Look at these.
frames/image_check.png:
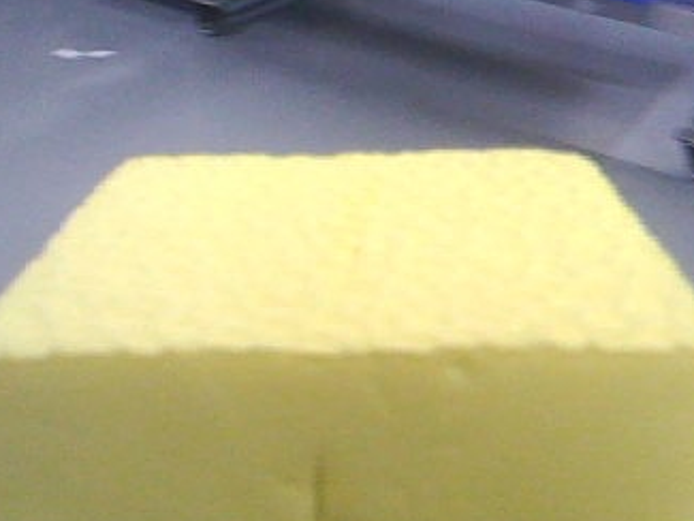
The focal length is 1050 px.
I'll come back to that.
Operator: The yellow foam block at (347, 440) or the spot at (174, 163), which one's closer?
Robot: The yellow foam block at (347, 440), I think.
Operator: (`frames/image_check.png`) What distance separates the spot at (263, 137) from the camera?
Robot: About 238.8 cm from the camera.
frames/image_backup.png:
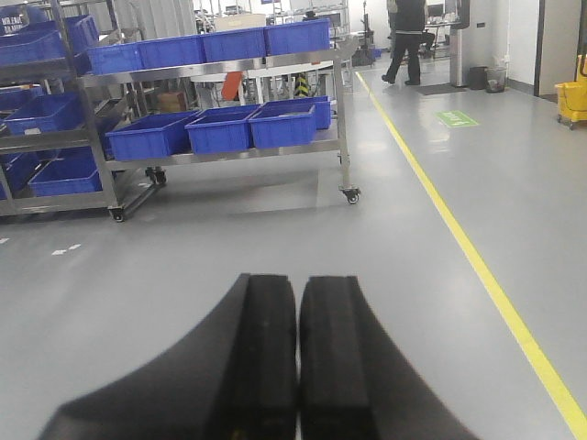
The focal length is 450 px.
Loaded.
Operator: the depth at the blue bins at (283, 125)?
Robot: Its depth is about 244.7 cm.
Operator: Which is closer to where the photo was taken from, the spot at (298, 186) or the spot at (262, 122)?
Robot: The spot at (262, 122) is in front.
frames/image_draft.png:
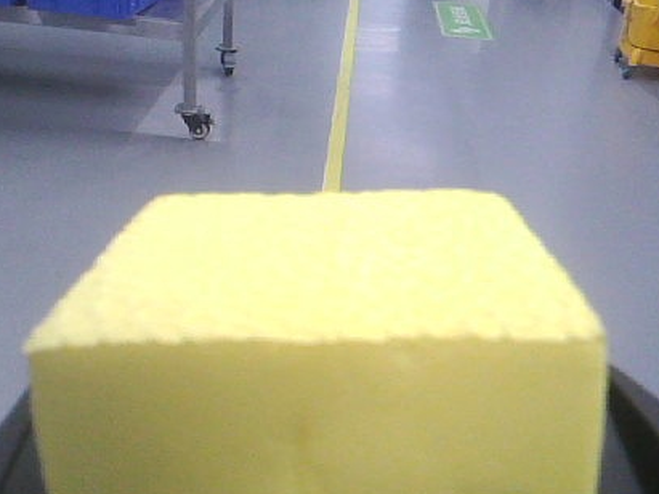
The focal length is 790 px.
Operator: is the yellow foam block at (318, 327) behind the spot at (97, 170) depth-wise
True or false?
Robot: false
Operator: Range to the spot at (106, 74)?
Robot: 309.7 cm.
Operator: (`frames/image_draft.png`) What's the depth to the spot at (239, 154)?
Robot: Its depth is about 254.7 cm.
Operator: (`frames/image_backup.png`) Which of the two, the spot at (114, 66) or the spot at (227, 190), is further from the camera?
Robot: It would be the spot at (227, 190).
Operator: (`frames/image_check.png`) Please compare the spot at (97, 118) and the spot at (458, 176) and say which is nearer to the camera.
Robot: The spot at (458, 176) is closest.
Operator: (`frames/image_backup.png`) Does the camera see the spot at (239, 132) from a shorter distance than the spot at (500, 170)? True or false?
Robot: true
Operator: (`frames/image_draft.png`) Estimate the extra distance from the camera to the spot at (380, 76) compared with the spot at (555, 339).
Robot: 327.3 cm more distance.
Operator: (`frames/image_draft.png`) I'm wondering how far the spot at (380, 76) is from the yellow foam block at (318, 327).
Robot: My estimate is 336.3 cm.
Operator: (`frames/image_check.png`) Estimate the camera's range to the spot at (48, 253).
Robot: Its depth is about 9.0 cm.
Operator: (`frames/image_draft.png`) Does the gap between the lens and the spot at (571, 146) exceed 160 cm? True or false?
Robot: true
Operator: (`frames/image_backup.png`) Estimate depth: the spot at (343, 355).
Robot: About 8.2 cm from the camera.
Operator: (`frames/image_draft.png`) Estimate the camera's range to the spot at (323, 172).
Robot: Close to 248.1 cm.
